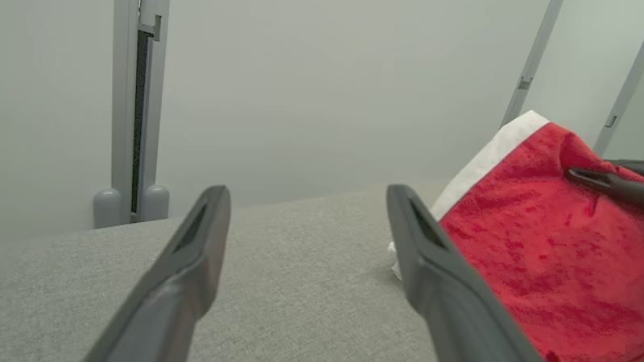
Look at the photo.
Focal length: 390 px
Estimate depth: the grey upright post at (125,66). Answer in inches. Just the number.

21.2

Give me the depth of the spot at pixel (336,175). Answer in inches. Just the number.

35.0

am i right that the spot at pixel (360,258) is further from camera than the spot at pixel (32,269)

Yes.

